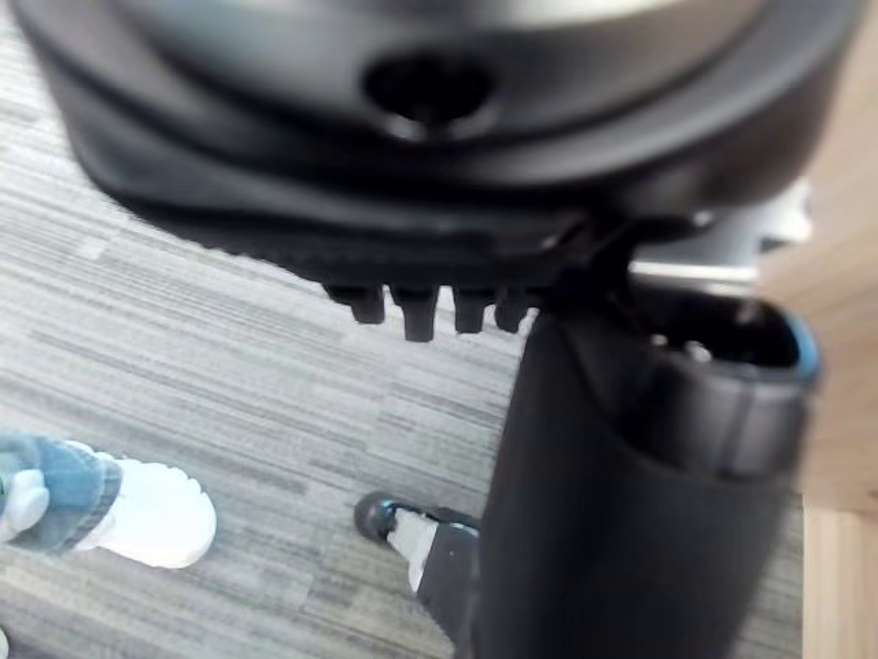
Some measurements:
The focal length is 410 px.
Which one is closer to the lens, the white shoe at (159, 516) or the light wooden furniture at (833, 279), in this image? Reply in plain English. Going with the light wooden furniture.
